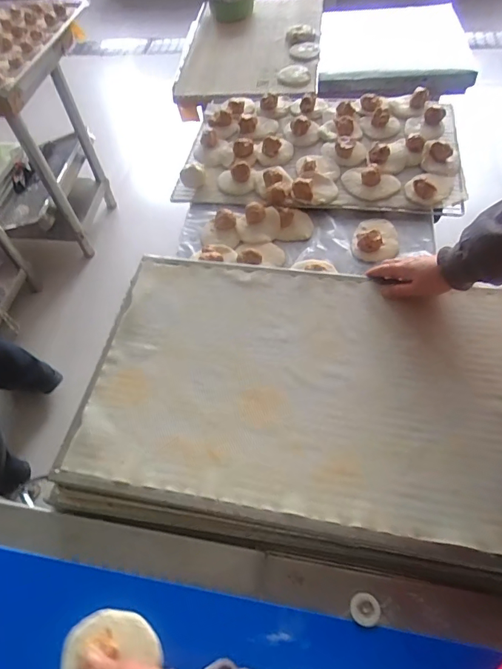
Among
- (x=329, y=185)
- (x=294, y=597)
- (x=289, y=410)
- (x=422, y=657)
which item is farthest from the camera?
(x=329, y=185)

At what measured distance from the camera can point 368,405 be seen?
0.588 metres

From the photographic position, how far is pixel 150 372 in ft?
2.095

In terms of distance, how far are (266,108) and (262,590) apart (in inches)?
40.20

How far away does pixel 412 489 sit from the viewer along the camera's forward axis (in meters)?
0.524

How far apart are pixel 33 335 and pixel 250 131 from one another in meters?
1.386

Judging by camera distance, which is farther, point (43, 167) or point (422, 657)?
point (43, 167)

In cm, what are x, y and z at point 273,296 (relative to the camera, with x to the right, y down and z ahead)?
(3.6, -6.2, 69.8)

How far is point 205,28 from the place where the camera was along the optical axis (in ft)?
4.345

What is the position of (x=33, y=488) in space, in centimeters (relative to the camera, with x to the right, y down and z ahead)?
(-66.2, 46.7, 132.1)

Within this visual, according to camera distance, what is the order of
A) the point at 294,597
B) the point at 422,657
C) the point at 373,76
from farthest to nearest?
the point at 373,76
the point at 294,597
the point at 422,657

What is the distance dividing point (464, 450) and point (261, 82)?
1.008 m

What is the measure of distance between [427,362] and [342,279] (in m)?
0.189

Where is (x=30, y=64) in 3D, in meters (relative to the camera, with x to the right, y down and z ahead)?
(-0.676, -0.829, 1.335)

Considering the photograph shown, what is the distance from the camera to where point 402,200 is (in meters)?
0.865

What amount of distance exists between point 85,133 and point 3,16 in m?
0.450

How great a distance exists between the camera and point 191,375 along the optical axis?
633 millimetres

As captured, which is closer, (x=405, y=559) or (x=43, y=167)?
(x=405, y=559)

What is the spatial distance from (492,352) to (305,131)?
66.0cm

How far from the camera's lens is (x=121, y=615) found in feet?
1.585

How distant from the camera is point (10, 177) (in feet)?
6.459

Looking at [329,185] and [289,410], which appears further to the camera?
[329,185]

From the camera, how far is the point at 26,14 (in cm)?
150.6
